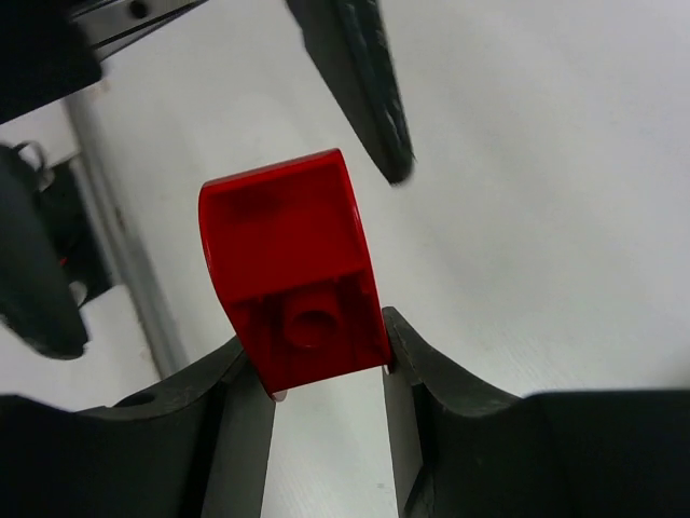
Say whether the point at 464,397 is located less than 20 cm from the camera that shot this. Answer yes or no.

yes

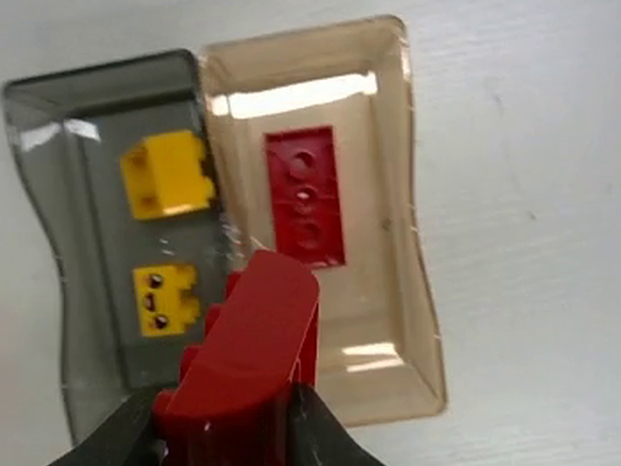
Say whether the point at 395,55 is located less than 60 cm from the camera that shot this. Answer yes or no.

yes

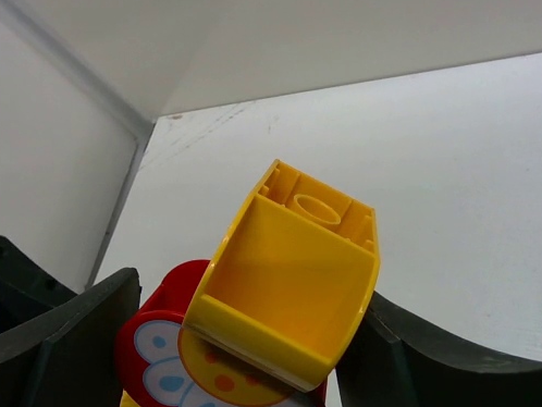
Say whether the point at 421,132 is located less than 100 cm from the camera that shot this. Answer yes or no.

yes

